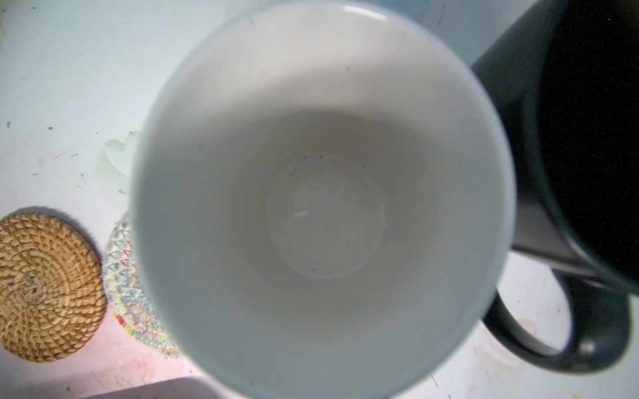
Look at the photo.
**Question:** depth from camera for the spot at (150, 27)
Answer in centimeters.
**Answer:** 15.9 centimeters

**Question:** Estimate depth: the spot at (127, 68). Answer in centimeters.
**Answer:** 16.2 centimeters

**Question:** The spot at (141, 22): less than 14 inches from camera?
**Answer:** yes

